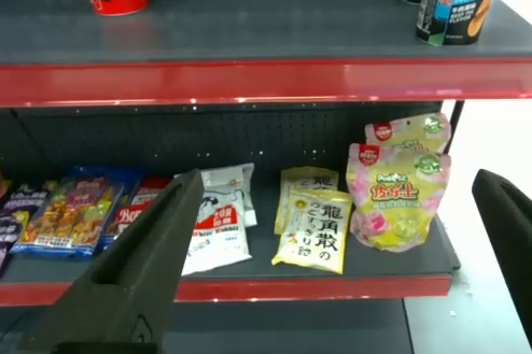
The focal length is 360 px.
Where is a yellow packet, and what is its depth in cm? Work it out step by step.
Position in the image: (313, 237)
Edge pixels: (287, 225), (345, 233)
Size in the image = sqrt((345 - 287)**2 + (233 - 225)**2) = 59 px
True size ~ 11.4 cm
Distance = focal length * true size / size in the image = 360 * 11.4 / 59 = 69.6 cm
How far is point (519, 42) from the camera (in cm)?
35.4
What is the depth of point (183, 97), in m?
0.340
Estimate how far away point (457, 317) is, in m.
1.142
